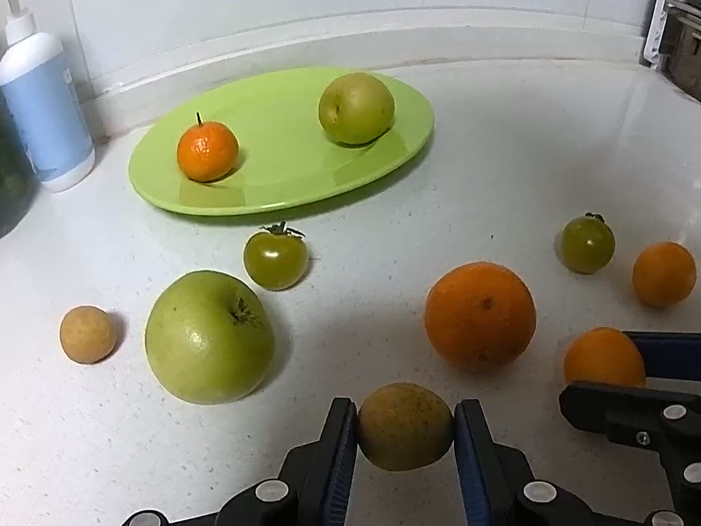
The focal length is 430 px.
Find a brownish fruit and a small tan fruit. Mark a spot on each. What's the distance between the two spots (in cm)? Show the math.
Brownish fruit: pixel (406, 425), depth ≈ 10.8 cm
Small tan fruit: pixel (89, 334), depth ≈ 15.4 cm
Gap across the image ≈ 14.3 cm
Depth gap = 15.4 - 10.8 = 4.6 cm
Distance = √(gap across the image² + depth gap²) = √(14.3² + 4.6²) = 15.0 cm
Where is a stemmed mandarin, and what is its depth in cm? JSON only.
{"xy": [207, 149], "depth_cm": 23.1}
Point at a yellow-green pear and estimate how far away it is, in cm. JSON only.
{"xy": [357, 108], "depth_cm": 24.7}
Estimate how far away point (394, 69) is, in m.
0.40
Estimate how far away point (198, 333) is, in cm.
12.8
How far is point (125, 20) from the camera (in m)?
0.26
